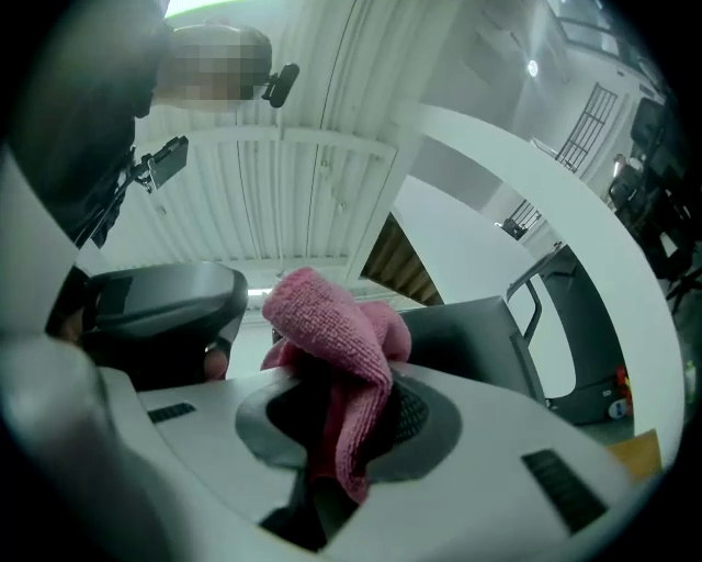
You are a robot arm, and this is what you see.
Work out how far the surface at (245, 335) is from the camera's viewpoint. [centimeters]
312.7
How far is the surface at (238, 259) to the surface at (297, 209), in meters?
1.302
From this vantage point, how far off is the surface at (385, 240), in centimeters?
247.2
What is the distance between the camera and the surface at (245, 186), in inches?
59.8
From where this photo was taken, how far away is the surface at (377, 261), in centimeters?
280.5
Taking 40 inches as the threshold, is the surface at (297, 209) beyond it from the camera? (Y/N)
Y
